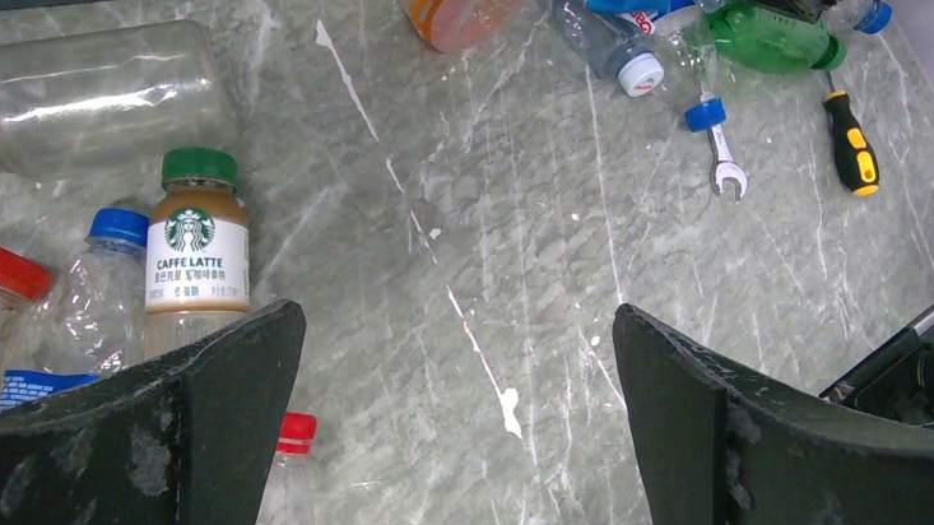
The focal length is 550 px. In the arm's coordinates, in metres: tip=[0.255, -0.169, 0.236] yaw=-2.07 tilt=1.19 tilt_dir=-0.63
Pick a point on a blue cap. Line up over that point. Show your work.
Blue cap: at (121, 224)
Where the gripper would land: (360, 366)
Offset right in the image ≈ -0.139 m
Offset up in the image ≈ 0.070 m
Image right, in the arm's axes = (cos(yaw), sin(yaw)) = (cos(-2.07), sin(-2.07)) = (-0.479, -0.878)
Image up, in the arm's axes = (-sin(yaw), cos(yaw)) = (0.878, -0.479)
Move = offset right * image right + offset up * image up = -0.139 * (-0.479, -0.878) + 0.070 * (0.878, -0.479) = (0.128, 0.089) m
Target = tip + move = (0.255, -0.169) + (0.128, 0.089) = (0.383, -0.080) m
Length of the move = sqrt(0.128^2 + 0.089^2) = 0.156 m
Lined up before the move (within 0.02 m)? 0.156 >= 0.02, so no
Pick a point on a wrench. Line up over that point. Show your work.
Wrench: at (725, 168)
Where the gripper would land: (360, 366)
Offset right in the image ≈ 0.297 m
Offset up in the image ≈ 0.174 m
Image right, in the arm's axes = (cos(yaw), sin(yaw)) = (cos(-2.07), sin(-2.07)) = (-0.479, -0.878)
Image up, in the arm's axes = (-sin(yaw), cos(yaw)) = (0.878, -0.479)
Move = offset right * image right + offset up * image up = 0.297 * (-0.479, -0.878) + 0.174 * (0.878, -0.479) = (0.011, -0.344) m
Target = tip + move = (0.255, -0.169) + (0.011, -0.344) = (0.266, -0.513) m
Length of the move = sqrt(0.011^2 + (-0.344)^2) = 0.344 m
Lined up before the move (within 0.02 m)? 0.344 >= 0.02, so no
